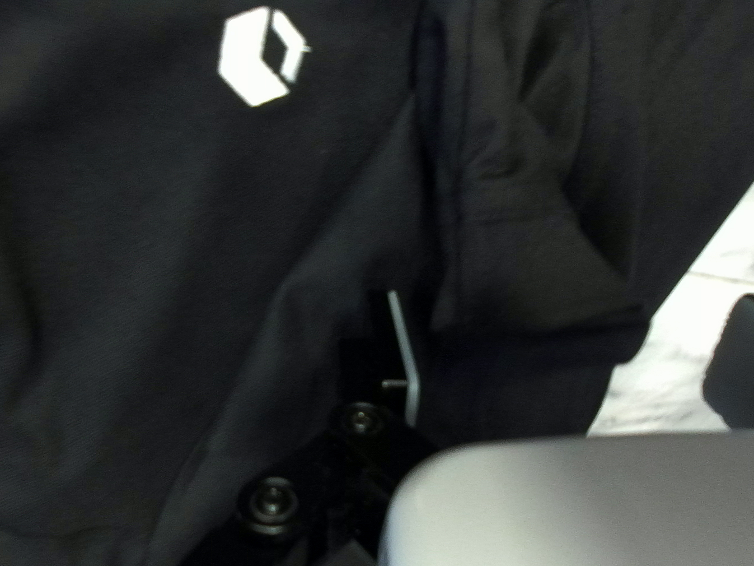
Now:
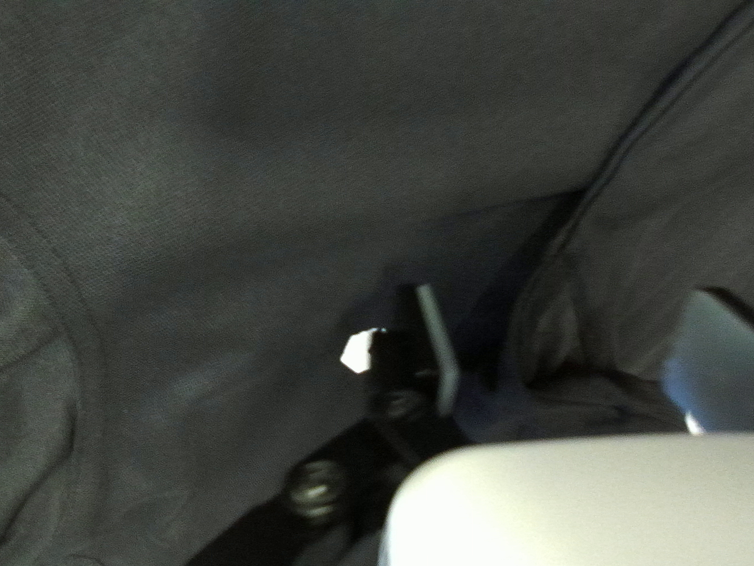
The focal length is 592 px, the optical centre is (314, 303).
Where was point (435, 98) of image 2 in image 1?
out of view
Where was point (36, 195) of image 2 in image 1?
out of view
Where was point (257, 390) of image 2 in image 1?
[106, 156]
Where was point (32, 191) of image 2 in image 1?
out of view
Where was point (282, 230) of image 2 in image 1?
out of view
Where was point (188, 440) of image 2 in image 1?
[18, 254]
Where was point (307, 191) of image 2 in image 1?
out of view
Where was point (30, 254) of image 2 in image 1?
out of view
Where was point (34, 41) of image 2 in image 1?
out of view
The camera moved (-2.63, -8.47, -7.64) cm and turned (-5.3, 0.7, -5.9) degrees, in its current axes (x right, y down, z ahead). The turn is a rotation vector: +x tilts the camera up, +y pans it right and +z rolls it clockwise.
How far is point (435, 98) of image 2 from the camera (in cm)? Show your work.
Match in image 1: out of view, so can't triangulate
Depth by eye ≈ 15.0 cm
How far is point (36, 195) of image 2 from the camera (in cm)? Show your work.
Match in image 1: out of view, so can't triangulate
Depth by eye ≈ 13.9 cm
